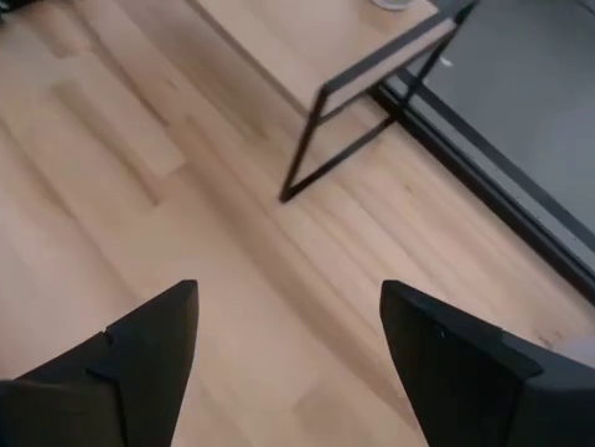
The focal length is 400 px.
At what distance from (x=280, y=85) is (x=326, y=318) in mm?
231

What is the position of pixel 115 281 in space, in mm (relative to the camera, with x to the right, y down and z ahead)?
(-179, 57, 380)

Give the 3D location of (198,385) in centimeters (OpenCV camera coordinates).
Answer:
(-9.1, 14.9, 36.2)

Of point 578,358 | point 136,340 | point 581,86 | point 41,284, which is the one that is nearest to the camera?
point 136,340

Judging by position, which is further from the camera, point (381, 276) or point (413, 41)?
point (381, 276)

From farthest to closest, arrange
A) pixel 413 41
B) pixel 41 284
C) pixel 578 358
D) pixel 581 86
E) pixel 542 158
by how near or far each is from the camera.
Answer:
pixel 581 86 → pixel 542 158 → pixel 578 358 → pixel 41 284 → pixel 413 41

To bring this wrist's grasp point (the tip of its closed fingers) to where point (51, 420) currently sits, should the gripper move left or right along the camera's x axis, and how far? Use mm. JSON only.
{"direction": "left", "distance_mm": 25}

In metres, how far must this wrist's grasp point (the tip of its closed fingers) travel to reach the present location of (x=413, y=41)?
0.298

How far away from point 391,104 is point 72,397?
541 mm

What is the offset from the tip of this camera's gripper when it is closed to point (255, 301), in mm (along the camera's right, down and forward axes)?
(-42, 59, 296)

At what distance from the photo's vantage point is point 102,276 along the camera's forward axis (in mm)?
379

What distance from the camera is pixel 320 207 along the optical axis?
1.530ft

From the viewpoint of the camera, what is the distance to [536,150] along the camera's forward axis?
1784 mm

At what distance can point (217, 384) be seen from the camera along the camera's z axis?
0.366 metres

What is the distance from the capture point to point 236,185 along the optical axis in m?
0.453

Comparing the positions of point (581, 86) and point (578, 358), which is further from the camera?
point (581, 86)

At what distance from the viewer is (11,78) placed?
441 millimetres

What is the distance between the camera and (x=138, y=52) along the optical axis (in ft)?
1.626

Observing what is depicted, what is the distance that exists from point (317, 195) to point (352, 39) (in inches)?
6.70

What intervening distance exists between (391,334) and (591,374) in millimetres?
43

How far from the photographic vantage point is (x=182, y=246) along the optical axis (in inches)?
16.14

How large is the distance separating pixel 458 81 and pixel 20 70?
1797 millimetres

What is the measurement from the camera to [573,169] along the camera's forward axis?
178.8cm

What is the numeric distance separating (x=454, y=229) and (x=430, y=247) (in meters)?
0.043

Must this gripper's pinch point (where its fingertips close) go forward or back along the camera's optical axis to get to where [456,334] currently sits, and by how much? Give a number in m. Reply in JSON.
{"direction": "back", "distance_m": 0.033}

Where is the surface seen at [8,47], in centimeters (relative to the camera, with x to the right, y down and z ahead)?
(-35.3, -21.5, 45.6)

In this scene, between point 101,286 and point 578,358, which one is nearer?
point 101,286
